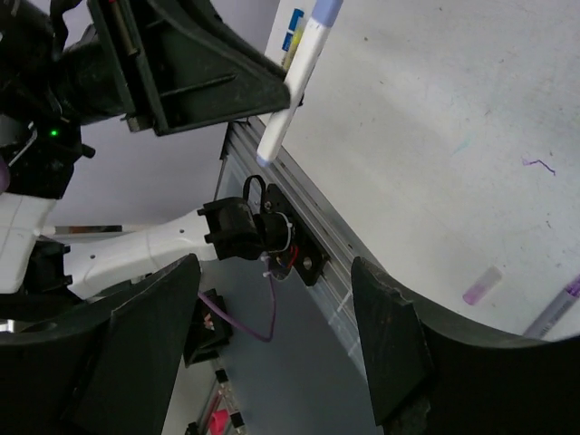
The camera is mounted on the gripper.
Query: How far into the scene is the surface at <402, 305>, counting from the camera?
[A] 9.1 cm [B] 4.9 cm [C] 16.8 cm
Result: A
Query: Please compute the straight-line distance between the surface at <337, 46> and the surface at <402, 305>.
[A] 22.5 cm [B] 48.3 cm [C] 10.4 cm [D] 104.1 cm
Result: B
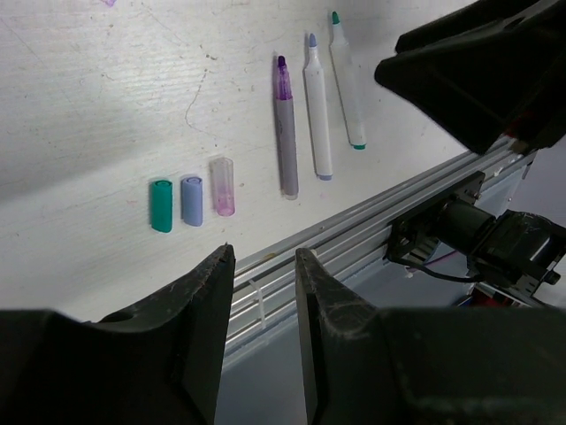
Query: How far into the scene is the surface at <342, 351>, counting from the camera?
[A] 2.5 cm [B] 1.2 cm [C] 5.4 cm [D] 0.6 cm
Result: C
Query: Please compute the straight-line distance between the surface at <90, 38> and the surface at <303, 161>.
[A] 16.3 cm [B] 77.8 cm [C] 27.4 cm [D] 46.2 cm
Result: A
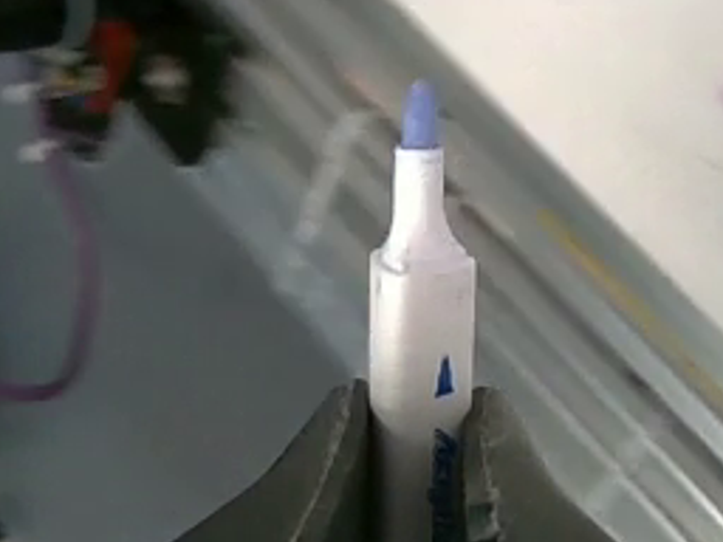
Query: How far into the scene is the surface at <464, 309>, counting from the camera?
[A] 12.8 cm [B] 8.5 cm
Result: A
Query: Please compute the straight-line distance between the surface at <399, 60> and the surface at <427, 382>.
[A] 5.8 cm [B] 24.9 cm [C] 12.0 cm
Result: B
